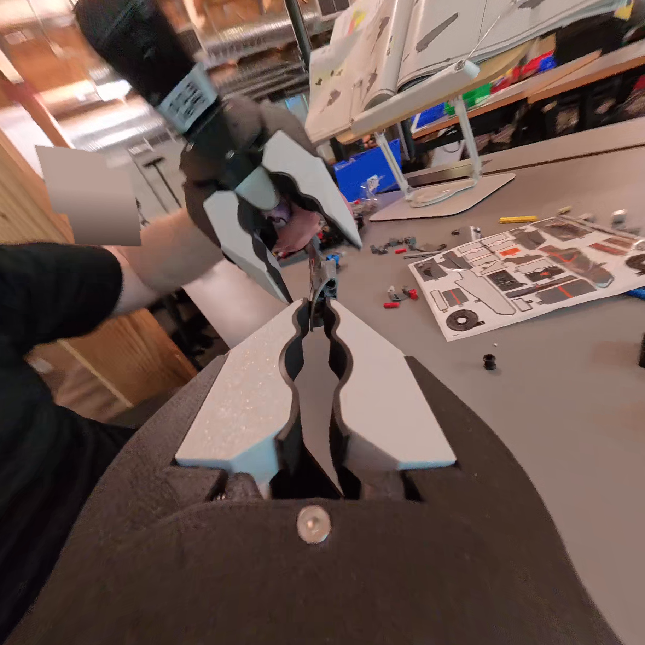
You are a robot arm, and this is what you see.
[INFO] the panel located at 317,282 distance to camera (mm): 153
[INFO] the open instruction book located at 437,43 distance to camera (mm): 402
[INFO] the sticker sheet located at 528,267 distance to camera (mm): 254
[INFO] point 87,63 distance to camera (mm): 3585
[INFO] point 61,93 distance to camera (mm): 3798
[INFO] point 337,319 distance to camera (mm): 114
